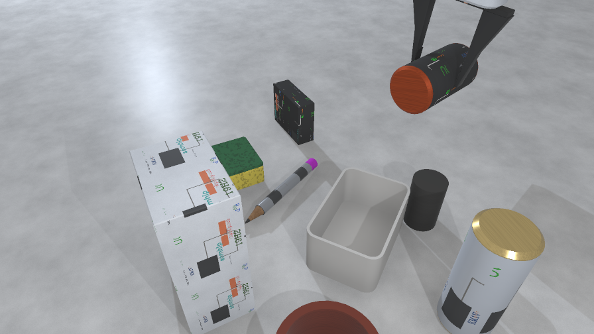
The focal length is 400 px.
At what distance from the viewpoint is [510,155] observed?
23.38 inches

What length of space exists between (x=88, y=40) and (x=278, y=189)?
27.24 inches

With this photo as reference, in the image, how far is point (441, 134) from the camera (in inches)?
25.01

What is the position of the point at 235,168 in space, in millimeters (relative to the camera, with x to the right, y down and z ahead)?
(-80, 2, 518)

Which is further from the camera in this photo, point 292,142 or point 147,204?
point 292,142

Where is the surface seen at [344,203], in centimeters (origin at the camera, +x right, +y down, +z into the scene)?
(6.1, 4.8, 51.3)

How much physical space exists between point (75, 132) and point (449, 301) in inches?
23.41

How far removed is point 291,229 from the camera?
0.484 m

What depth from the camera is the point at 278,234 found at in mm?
478

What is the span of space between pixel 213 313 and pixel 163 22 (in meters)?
0.850

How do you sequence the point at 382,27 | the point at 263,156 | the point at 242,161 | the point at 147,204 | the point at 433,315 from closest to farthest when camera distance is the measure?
the point at 147,204 < the point at 433,315 < the point at 242,161 < the point at 263,156 < the point at 382,27

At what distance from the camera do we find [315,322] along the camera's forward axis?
0.366 meters

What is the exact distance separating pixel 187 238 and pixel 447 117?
521 millimetres

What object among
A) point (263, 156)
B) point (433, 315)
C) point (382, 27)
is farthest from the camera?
point (382, 27)

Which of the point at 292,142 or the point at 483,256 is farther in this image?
the point at 292,142

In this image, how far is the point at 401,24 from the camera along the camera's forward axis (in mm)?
993

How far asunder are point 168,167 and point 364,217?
26.4 centimetres

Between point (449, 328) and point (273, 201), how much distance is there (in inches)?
9.54

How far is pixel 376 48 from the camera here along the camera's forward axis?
0.885m

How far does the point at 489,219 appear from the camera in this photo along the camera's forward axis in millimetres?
318

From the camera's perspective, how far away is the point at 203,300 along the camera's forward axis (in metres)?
0.352

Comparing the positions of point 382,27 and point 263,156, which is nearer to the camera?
point 263,156

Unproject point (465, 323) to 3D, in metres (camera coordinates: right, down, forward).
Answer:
(0.152, 0.141, 0.359)
